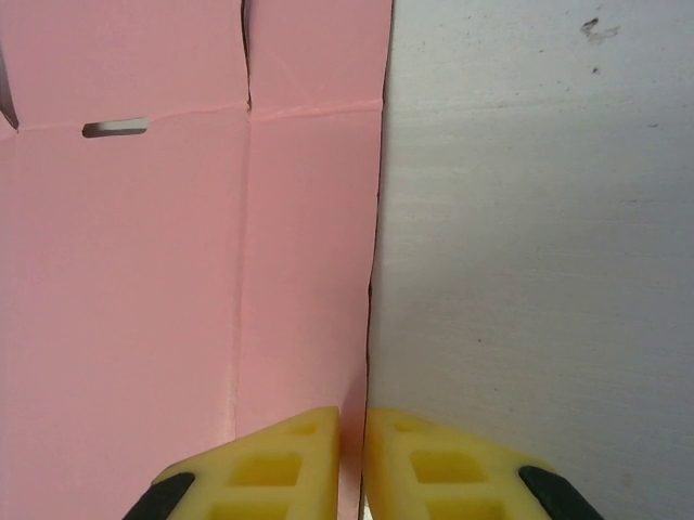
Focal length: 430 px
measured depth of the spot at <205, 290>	11.1 centimetres
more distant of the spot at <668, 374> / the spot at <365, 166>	The spot at <365, 166>
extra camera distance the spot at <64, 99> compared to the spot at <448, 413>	5.4 centimetres
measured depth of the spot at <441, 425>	8.1 centimetres
